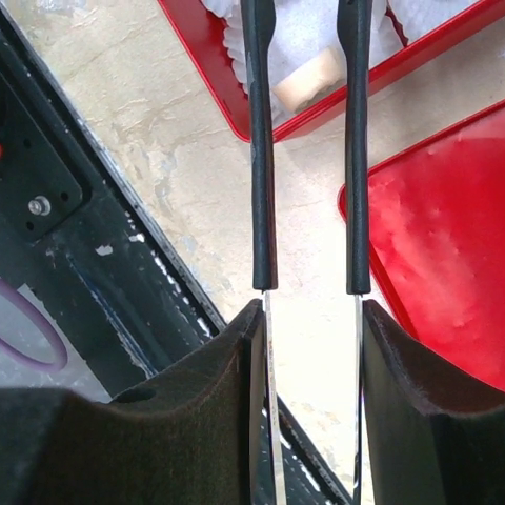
the tweezers seen at (262,168) distance from fingertips	4.8 cm
the paper cup seen at (301,36) distance from fingertips	15.5 cm
